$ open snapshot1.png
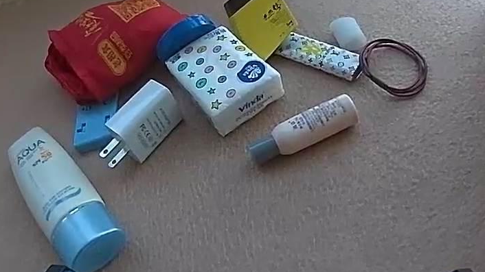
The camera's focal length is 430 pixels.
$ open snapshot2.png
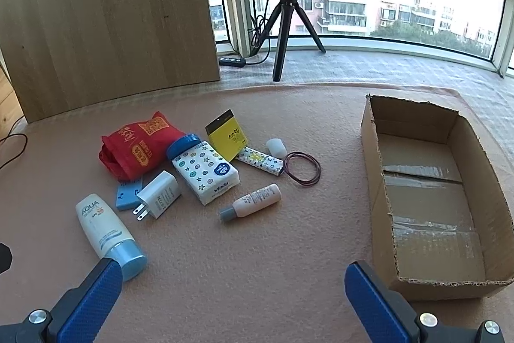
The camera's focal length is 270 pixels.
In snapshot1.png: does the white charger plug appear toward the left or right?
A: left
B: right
A: left
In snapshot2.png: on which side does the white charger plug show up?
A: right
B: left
B: left
